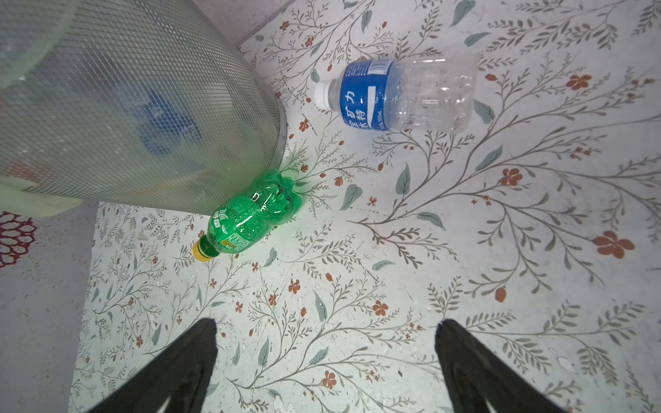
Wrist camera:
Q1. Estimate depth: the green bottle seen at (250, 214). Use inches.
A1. 10.4 in

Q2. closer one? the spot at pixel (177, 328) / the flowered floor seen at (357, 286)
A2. the flowered floor seen at (357, 286)

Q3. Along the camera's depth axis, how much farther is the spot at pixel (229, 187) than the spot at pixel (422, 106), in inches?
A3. 1.6 in

